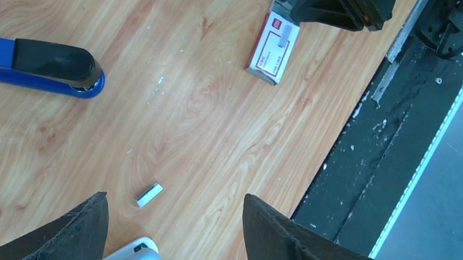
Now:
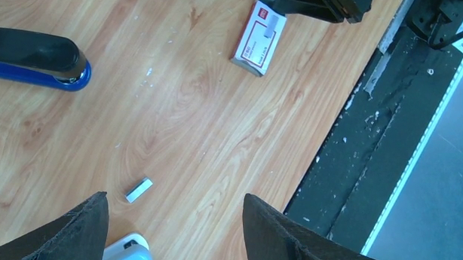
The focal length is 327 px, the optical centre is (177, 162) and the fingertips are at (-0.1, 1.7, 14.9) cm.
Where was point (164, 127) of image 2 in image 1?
[175, 134]
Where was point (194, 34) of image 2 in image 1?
[204, 43]
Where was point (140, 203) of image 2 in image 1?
[150, 207]
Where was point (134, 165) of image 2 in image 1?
[145, 170]
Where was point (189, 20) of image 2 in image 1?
[200, 30]
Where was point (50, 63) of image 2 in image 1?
[67, 73]
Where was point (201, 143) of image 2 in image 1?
[211, 150]
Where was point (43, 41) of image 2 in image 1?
[60, 52]
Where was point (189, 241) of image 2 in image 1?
[198, 245]
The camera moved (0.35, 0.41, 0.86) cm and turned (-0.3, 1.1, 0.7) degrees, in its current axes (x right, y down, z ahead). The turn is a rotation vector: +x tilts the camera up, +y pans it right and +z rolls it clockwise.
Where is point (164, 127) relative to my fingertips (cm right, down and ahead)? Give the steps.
In image 1: (175, 134)
Lens distortion: small
Without the rotation = (175, 134) rotated by (0.3, -1.1, -0.7) degrees = (168, 132)
Shift in y = 132 - 127 = 5 px, too small to triangulate
Depth by eye ≈ 33.3 cm
Right of the camera = (x - centre x) × depth / focal length = (164 - 177) × 33.3 / 327 = -1.3 cm
Down from the camera = (y - centre y) × depth / focal length = (127 - 162) × 33.3 / 327 = -3.6 cm
From the fingertips = (right, down, depth) - fingertips = (-1.3, -3.6, 33.3) - (-0.1, 1.7, 14.9) = (-1.2, -5.3, 18.4) cm
Between the fingers? no
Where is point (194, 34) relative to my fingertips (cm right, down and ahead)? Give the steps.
In image 1: (204, 43)
Lens distortion: small
Without the rotation = (204, 43) rotated by (0.3, -1.1, -0.7) degrees = (196, 41)
Shift in y = 41 - 34 = 7 px, too small to triangulate
Depth by eye ≈ 33.6 cm
Right of the camera = (x - centre x) × depth / focal length = (194 - 177) × 33.6 / 327 = 1.7 cm
Down from the camera = (y - centre y) × depth / focal length = (34 - 162) × 33.6 / 327 = -13.2 cm
From the fingertips = (right, down, depth) - fingertips = (1.7, -13.2, 33.6) - (-0.1, 1.7, 14.9) = (1.8, -14.9, 18.7) cm
Between the fingers? no
